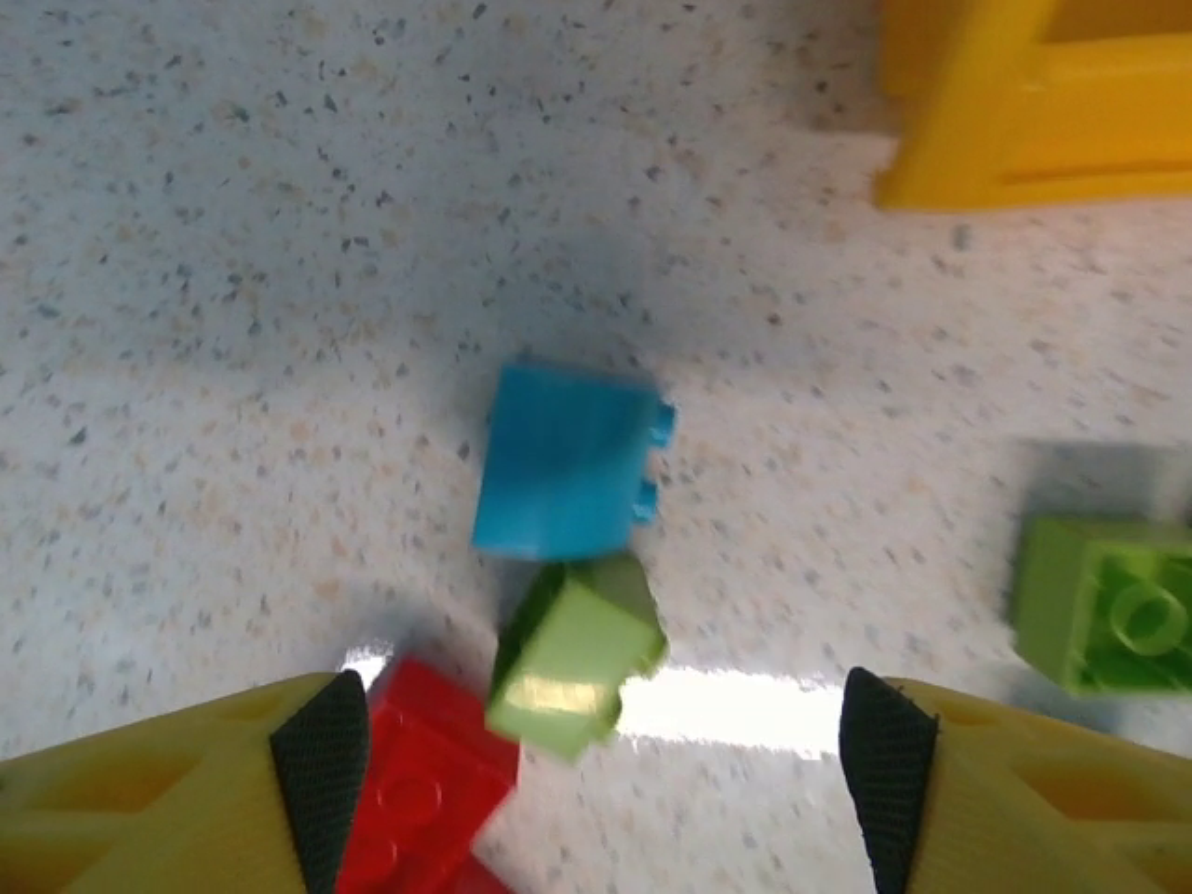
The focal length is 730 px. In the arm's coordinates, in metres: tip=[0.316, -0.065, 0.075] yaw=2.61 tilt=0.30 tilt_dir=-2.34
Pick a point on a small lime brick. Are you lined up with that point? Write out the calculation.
Small lime brick: pixel (572, 656)
Going straight down, the gripper lands at: (593, 608)
Error right in the image: about -0.003 m
Error up in the image: about -0.009 m
Image right, in the arm's axes = (cos(yaw), sin(yaw)) = (cos(2.61), sin(2.61)) = (-0.862, 0.507)
Image up, in the arm's axes = (-sin(yaw), cos(yaw)) = (-0.507, -0.862)
Move = error right * image right + error up * image up = -0.003 * (-0.862, 0.507) + (-0.009) * (-0.507, -0.862) = (0.007, 0.006) m
Goal = tip + move = (0.316, -0.065) + (0.007, 0.006) = (0.323, -0.059) m
Length of the move = sqrt(0.007^2 + 0.006^2) = 0.009 m
Lined up (within 0.02 m)? 0.009 < 0.02, so yes
